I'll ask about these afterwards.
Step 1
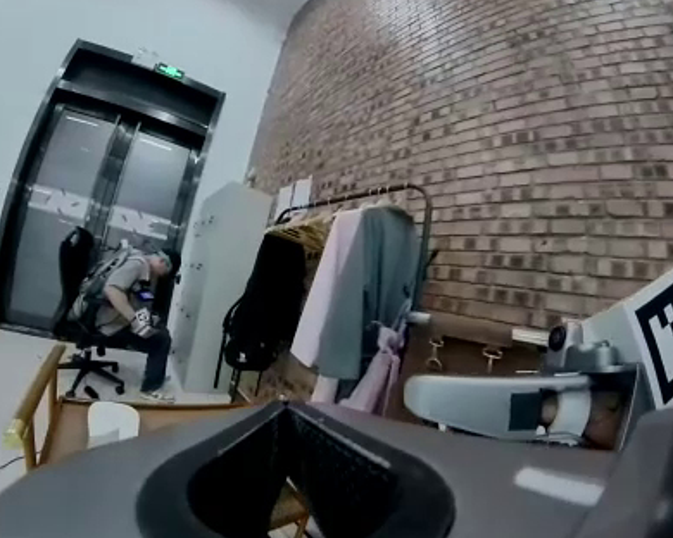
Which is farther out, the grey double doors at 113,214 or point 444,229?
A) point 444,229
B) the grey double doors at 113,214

B)

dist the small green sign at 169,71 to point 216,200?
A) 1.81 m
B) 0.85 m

A)

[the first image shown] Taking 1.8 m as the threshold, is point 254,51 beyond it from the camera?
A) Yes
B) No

A)

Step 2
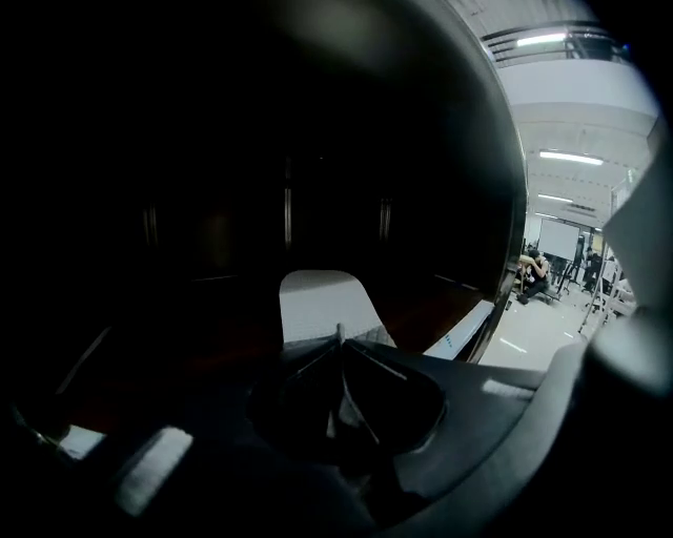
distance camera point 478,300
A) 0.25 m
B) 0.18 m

A)

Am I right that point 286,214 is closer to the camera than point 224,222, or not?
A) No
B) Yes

A)

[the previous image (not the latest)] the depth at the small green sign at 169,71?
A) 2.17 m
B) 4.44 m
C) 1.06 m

A)

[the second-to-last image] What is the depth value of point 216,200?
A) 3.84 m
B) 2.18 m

B)

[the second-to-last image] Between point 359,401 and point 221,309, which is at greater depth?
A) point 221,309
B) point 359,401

A)

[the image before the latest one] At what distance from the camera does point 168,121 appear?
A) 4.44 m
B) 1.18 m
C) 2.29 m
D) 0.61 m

C)

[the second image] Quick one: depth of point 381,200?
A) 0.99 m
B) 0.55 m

B)

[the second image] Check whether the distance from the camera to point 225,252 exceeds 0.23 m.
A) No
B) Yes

B)

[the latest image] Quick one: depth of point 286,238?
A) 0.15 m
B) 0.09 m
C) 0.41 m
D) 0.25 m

C)

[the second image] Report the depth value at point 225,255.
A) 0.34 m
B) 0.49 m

A)

